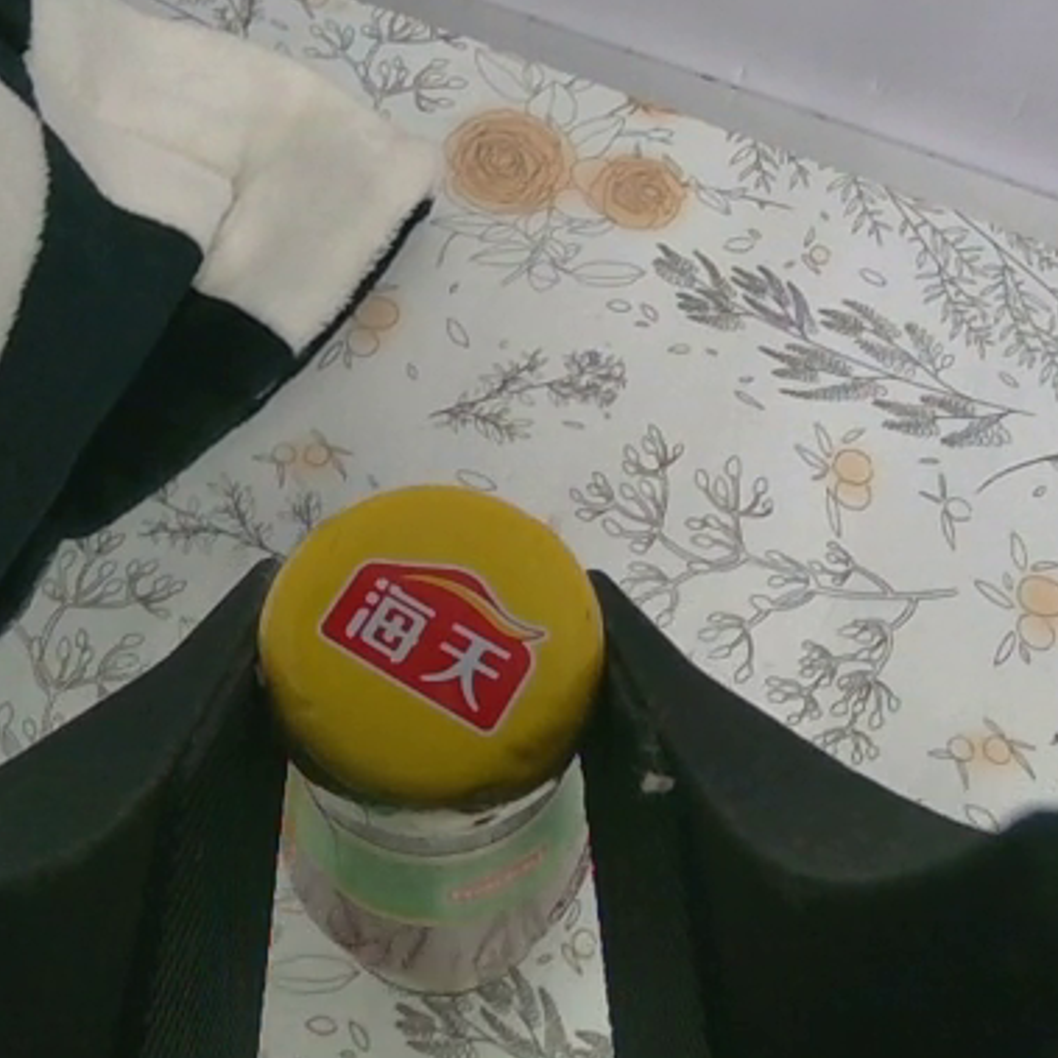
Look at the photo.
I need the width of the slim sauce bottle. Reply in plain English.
Around 2.7 cm, I'd say.
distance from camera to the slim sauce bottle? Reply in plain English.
Maybe 11.3 cm.
